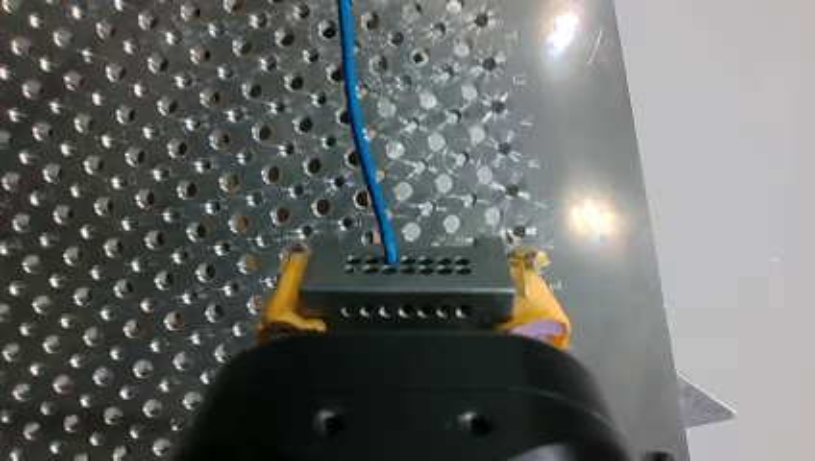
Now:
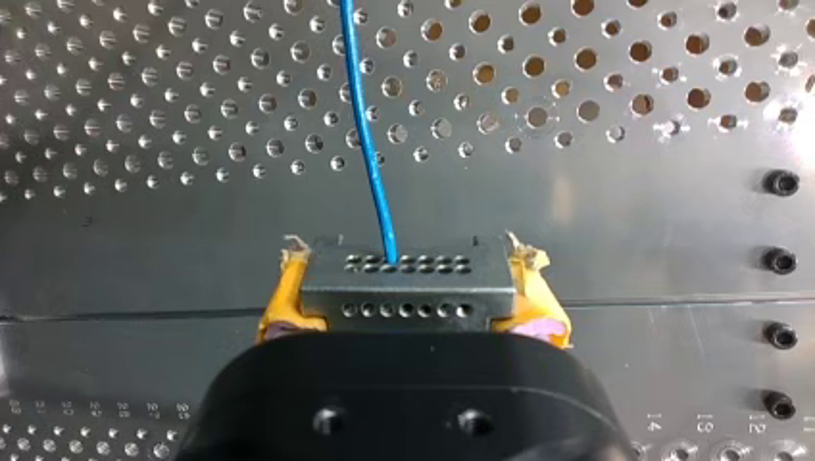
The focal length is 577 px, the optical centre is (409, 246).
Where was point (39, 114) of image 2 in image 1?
out of view
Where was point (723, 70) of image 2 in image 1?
out of view
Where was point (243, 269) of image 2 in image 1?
out of view
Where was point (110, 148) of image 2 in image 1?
out of view
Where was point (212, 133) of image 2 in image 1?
out of view
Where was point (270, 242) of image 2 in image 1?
out of view
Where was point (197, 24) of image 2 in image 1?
out of view
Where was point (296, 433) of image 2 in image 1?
on the gripper
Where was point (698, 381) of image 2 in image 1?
out of view
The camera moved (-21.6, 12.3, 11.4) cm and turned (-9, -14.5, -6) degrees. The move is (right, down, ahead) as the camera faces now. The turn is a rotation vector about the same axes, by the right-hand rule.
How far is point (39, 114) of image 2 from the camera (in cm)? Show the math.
In image 1: out of view, so can't triangulate
Estimated depth: about 30.7 cm
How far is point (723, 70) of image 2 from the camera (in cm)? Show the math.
In image 1: out of view, so can't triangulate
Estimated depth: about 22.7 cm
